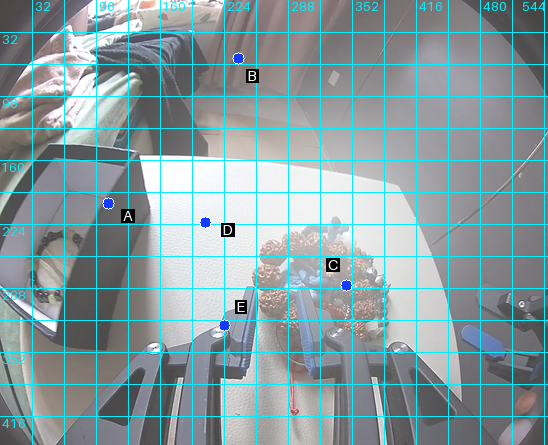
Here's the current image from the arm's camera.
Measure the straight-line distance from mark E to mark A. approximately 3.3 inches
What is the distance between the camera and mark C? approximately 5.8 inches
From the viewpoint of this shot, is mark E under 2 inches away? no
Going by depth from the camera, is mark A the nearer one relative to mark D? yes
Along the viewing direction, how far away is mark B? approximately 37.0 inches
